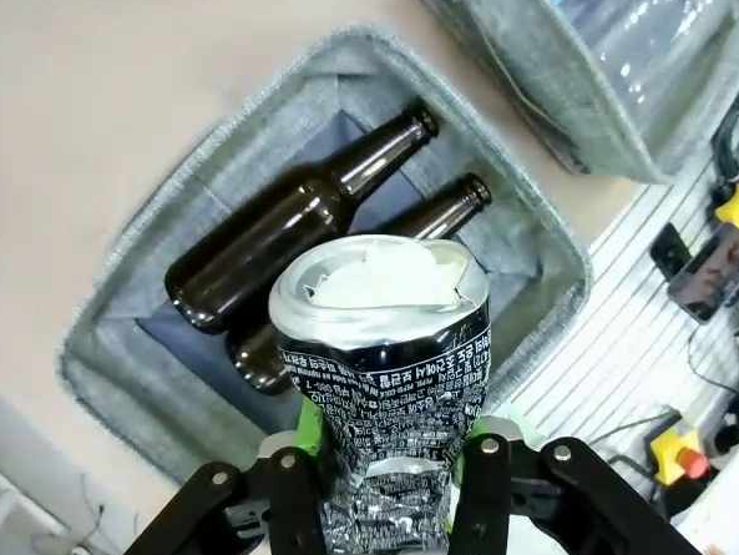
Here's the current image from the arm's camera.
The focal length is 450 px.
The dark can located at column 390, row 388 is how far from the camera?
(a) 18 centimeters
(b) 11 centimeters

(b)

From the camera's point of view, which is nearer: point column 679, row 479 or point column 378, row 364?
(a) point column 378, row 364
(b) point column 679, row 479

(a)

Depth estimate for point column 47, row 253, please.
(a) 53 centimeters
(b) 28 centimeters

(b)

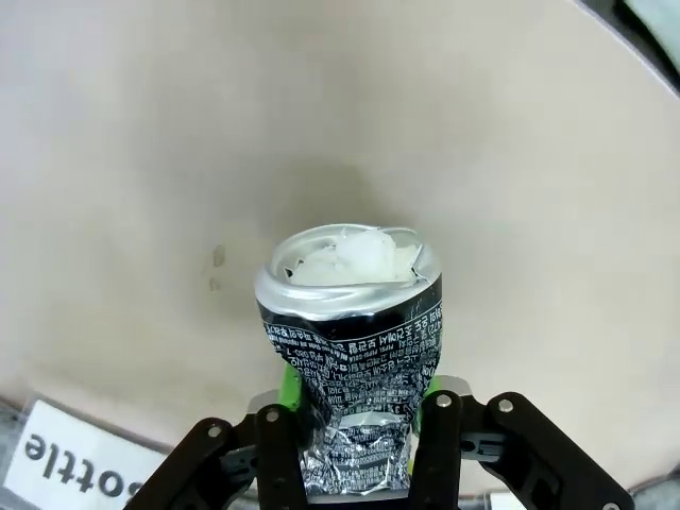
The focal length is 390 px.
The crushed can located at column 351, row 362 is how far from the camera?
(a) 19 centimeters
(b) 11 centimeters
(c) 6 centimeters
(d) 35 centimeters

(b)

Depth estimate for the table located at column 160, row 159, please.
(a) 15 centimeters
(b) 10 centimeters
(c) 7 centimeters

(a)

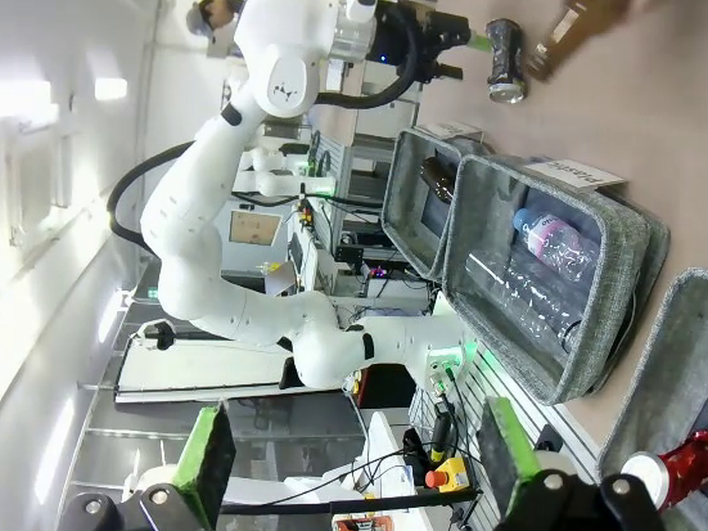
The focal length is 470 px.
The red can located at column 684, row 466 is how far from the camera?
(a) 106 centimeters
(b) 28 centimeters
(c) 54 centimeters
(d) 208 centimeters

(b)

Depth estimate for point column 667, row 235, please.
(a) 20 centimeters
(b) 40 centimeters

(b)

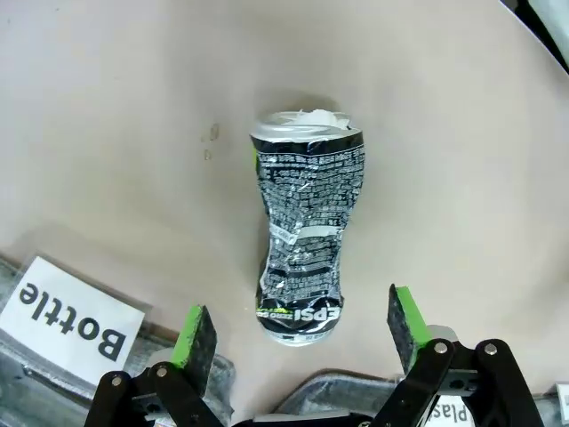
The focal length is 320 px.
Point column 33, row 54 is how far from the camera?
(a) 15 centimeters
(b) 8 centimeters

(a)

Depth estimate for point column 235, row 368, please.
(a) 51 centimeters
(b) 95 centimeters
(c) 28 centimeters
(d) 177 centimeters

(c)

